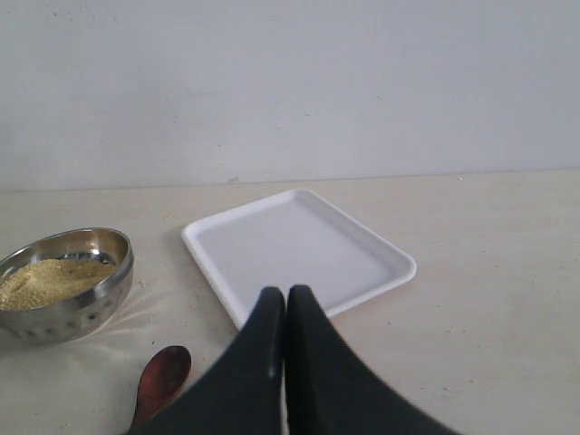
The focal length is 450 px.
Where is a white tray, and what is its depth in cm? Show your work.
Location: (286, 239)
Opposite edges: (211, 286), (372, 232)
Apparent span = √((372 - 211)² + (286 - 232)²) = 170 px
Actual span ≈ 19.7 cm
Depth = focal length · actual span / apparent span = 450 · 19.7 / 170 = 52.1 cm
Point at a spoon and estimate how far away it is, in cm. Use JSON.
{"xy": [164, 376], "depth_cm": 37.4}
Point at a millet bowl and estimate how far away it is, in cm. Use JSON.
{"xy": [69, 319], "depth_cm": 40.0}
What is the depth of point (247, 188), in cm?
70.8
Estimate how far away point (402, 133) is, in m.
0.64
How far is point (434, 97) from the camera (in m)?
0.61
